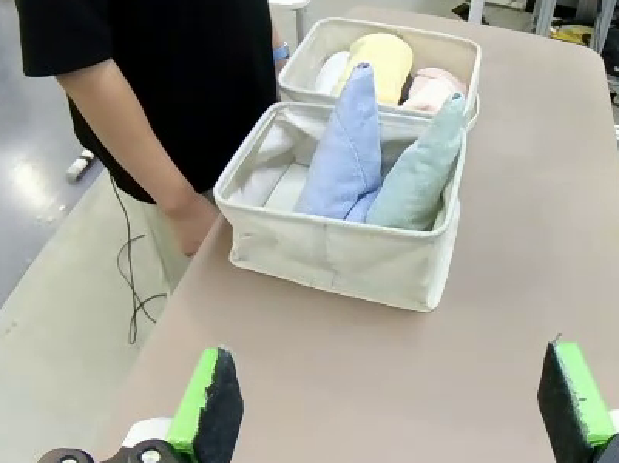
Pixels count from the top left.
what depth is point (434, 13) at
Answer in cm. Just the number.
328
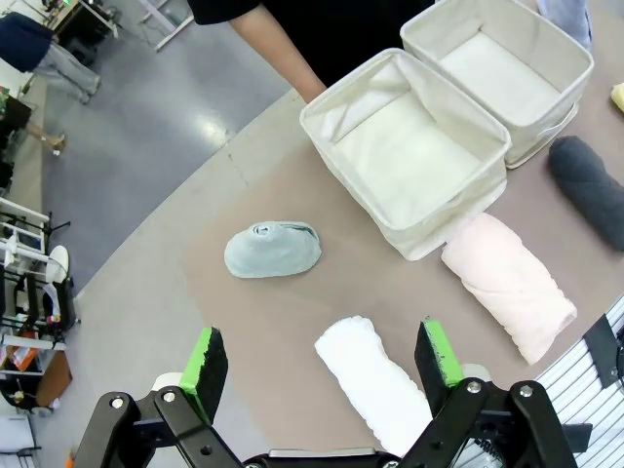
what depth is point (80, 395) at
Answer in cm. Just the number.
197
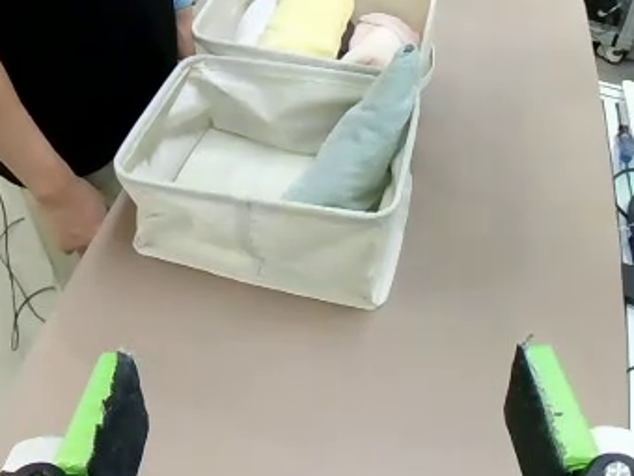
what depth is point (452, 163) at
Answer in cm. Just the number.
84
